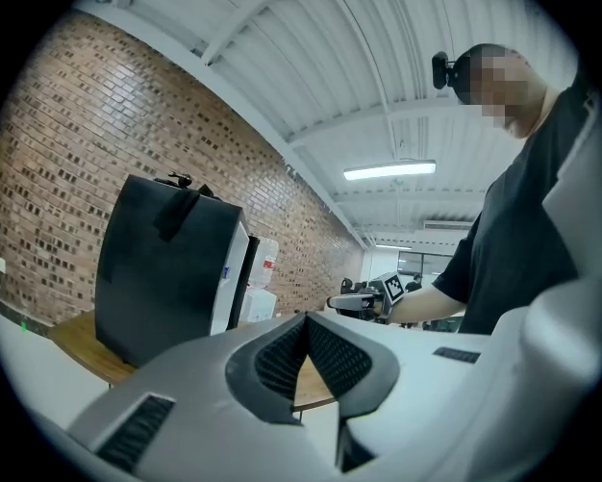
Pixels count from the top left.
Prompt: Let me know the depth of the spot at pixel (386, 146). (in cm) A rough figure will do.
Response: About 162 cm.

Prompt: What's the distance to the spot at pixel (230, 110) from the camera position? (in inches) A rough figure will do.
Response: About 44 in.

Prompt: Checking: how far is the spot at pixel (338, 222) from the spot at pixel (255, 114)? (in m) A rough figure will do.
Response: About 2.71 m.

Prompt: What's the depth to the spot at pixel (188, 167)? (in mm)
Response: About 969 mm.

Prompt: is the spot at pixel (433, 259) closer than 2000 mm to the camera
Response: Nope.

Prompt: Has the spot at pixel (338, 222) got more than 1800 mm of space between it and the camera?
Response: Yep.

